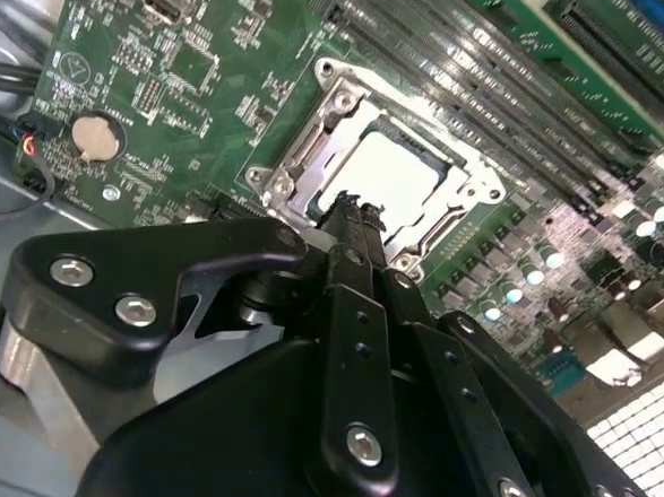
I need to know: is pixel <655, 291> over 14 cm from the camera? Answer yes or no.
yes
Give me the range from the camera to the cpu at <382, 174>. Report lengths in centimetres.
about 19.4 cm
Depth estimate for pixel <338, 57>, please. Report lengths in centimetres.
about 17.7 cm
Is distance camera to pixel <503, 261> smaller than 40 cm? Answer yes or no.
yes
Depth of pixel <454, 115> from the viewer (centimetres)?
about 18.7 cm
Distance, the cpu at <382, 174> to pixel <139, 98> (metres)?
about 0.107 m
